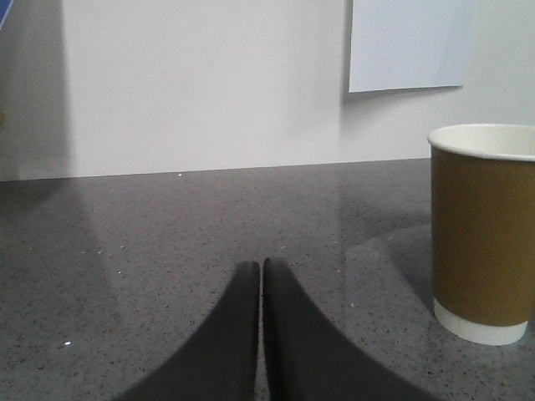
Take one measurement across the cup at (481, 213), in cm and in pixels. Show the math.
Real span ≈ 14.8 cm
Edges: (481, 124), (481, 343)
Span in pixels = 343 − 124 = 219 px
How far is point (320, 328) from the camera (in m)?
0.08
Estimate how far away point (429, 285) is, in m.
0.33
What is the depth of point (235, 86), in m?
0.65
